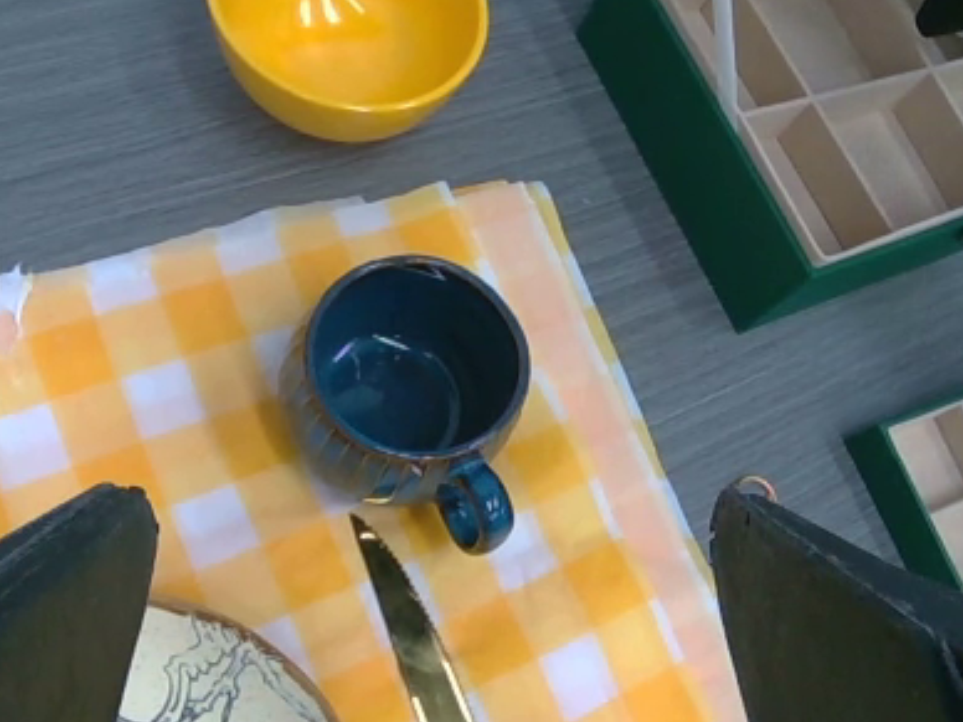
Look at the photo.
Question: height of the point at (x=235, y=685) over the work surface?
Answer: 2.0 cm.

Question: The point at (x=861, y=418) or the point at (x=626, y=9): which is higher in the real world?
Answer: The point at (x=626, y=9).

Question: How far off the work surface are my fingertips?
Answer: 21.4 cm.

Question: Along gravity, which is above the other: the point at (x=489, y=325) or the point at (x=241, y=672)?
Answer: The point at (x=489, y=325).

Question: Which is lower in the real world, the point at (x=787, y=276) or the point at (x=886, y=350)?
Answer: The point at (x=886, y=350).

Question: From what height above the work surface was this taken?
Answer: 35.6 cm.

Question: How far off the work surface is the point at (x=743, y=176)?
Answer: 5.2 cm.

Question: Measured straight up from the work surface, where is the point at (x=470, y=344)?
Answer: 3.5 cm.

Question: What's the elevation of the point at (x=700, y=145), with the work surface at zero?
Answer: 3.9 cm.

